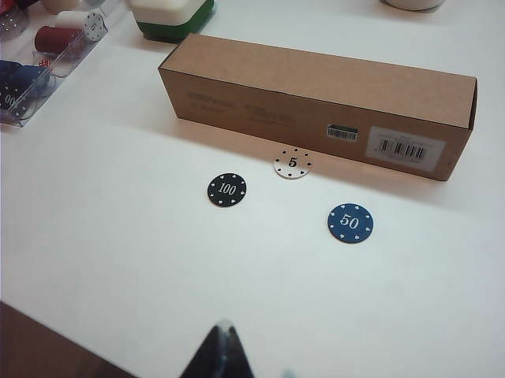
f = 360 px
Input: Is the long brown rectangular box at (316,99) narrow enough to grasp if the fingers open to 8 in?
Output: Yes.
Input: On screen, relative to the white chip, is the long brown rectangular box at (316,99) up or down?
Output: up
